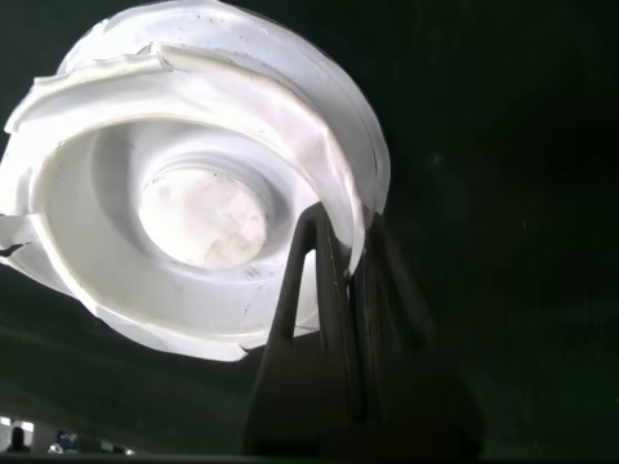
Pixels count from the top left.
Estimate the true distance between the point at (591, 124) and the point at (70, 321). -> About 9.6 inches.
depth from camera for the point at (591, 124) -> About 4.6 inches.
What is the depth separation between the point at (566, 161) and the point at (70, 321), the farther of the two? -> About 3.8 inches.
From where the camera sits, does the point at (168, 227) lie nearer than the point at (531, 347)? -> Yep.
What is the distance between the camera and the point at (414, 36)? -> About 4.4 inches.
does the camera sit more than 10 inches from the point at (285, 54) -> Nope.
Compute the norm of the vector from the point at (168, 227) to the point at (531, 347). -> About 6.0 inches.
